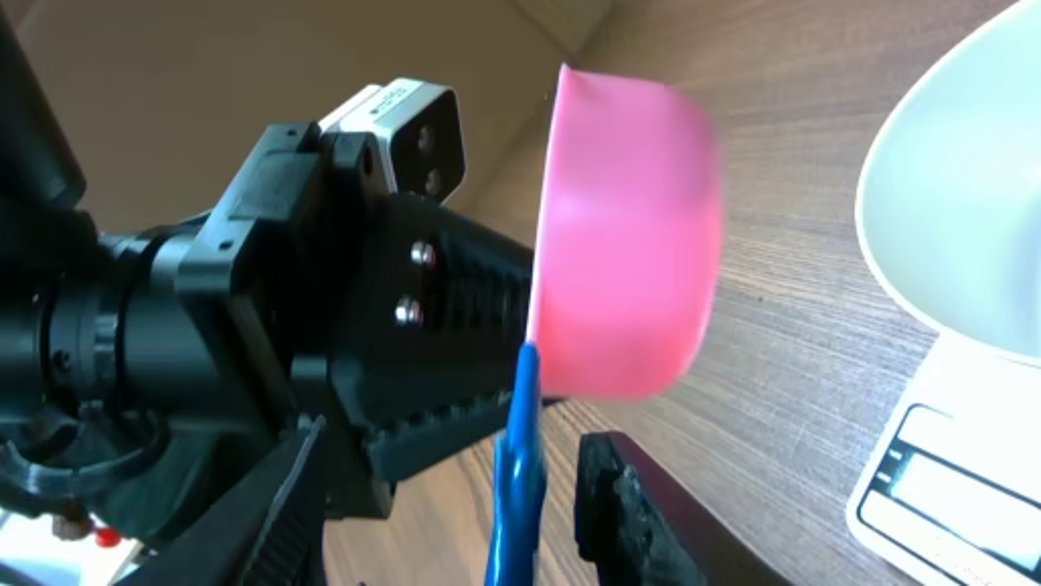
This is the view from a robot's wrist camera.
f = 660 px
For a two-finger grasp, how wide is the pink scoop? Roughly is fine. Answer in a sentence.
The true width of the pink scoop is 3 cm.

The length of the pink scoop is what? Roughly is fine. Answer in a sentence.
Lengthwise, the pink scoop comes in at around 6 cm.

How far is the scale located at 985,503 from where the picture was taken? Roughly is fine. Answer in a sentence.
From where the picture was taken, the scale located at 985,503 is about 23 cm away.

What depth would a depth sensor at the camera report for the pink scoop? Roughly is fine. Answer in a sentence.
The camera sees the pink scoop at a depth of 12 cm.

